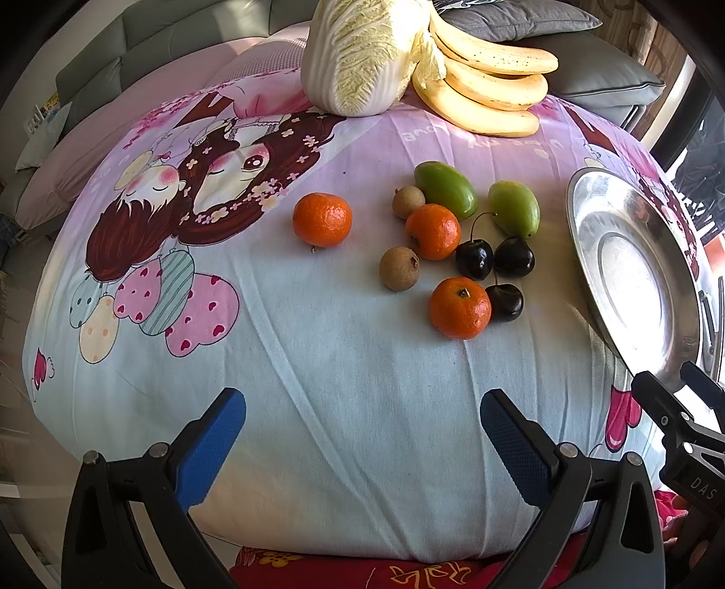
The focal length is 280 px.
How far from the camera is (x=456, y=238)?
0.16 m

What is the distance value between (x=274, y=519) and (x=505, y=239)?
24.8 centimetres

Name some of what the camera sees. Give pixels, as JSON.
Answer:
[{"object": "napa cabbage", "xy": [363, 55]}]

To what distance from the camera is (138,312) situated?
17.7 cm

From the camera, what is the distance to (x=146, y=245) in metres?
0.20

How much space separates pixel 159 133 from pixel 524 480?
0.50 meters

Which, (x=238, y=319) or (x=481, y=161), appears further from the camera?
(x=481, y=161)

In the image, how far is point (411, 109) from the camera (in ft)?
0.79

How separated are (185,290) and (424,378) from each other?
0.592 ft

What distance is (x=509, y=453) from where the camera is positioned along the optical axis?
0.08 m

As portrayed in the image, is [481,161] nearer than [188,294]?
No

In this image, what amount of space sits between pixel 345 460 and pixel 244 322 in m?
0.11

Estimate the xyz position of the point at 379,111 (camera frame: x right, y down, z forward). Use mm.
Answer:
(18, -207, 233)

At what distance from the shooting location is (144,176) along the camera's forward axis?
21.9 cm

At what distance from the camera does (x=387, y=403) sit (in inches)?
5.93

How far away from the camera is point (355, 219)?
19.4 cm

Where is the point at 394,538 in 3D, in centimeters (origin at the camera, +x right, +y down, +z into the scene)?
(1.9, 13.1, 12.0)
